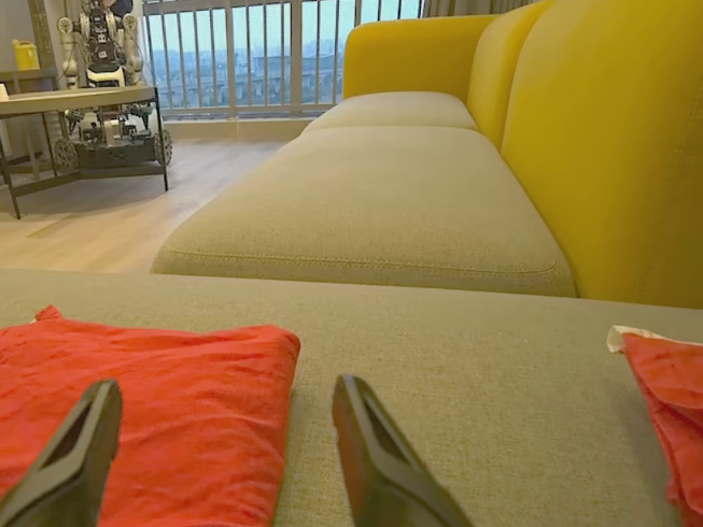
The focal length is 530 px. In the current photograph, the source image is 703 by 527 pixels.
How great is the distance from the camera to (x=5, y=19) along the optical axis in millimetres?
3018

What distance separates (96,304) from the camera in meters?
0.446

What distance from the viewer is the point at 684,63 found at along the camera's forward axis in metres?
0.609

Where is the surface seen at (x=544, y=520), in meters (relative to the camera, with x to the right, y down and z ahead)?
(0.087, 0.116, 0.251)

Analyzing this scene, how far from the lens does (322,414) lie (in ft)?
1.006

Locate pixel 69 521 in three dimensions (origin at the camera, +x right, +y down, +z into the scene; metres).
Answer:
(-0.044, 0.041, 0.073)

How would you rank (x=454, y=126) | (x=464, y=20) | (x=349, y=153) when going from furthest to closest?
(x=464, y=20), (x=454, y=126), (x=349, y=153)

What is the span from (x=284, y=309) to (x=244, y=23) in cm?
398.7

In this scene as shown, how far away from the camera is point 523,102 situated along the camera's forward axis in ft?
4.530

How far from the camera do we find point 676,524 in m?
0.256

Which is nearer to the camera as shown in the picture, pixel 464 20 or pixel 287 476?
pixel 287 476

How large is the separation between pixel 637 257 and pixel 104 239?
167.7cm

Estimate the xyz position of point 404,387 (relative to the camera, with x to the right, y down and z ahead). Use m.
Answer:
(0.032, 0.077, 0.338)

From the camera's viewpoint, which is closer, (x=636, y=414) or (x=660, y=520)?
(x=660, y=520)

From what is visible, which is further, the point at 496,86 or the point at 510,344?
the point at 496,86

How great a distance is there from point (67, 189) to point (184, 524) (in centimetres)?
271.5

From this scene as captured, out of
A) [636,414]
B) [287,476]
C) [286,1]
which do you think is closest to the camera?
[287,476]

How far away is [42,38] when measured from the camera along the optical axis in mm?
3201

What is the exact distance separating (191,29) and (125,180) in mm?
1814

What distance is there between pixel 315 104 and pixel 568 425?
3.981m

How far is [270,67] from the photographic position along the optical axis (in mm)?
4033

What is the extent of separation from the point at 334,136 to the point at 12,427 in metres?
1.310

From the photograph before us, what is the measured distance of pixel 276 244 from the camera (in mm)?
729
